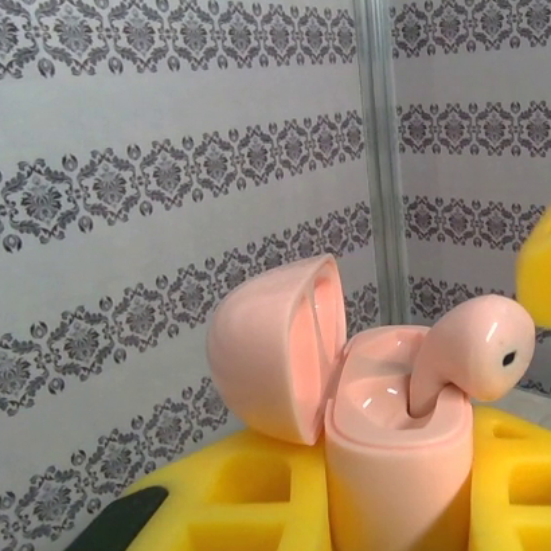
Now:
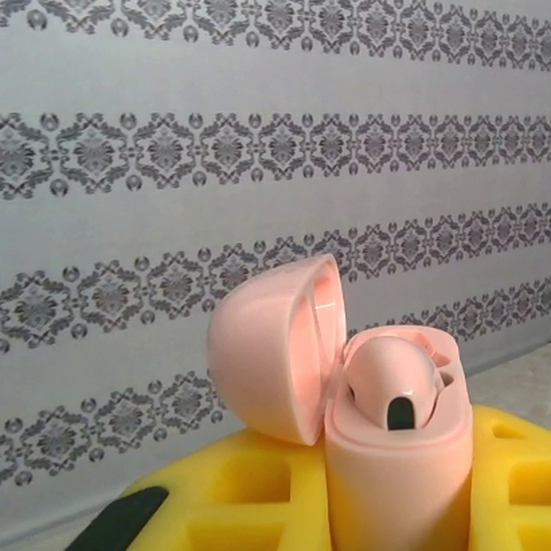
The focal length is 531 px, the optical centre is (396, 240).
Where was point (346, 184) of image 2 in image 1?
[79, 246]
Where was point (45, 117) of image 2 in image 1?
out of view
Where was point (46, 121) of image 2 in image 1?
out of view
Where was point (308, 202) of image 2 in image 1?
[24, 282]
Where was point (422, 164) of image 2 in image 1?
[185, 198]
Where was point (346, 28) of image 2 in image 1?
[24, 43]
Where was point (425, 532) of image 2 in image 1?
moved
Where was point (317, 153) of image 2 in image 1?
[23, 216]
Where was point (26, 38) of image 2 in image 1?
out of view
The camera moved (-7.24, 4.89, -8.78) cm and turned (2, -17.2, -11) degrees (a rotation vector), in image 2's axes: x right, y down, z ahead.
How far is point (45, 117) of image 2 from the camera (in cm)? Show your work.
In image 1: out of view, so can't triangulate
Depth by eye ≈ 43.7 cm
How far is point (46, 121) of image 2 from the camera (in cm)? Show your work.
In image 1: out of view, so can't triangulate
Depth by eye ≈ 43.8 cm
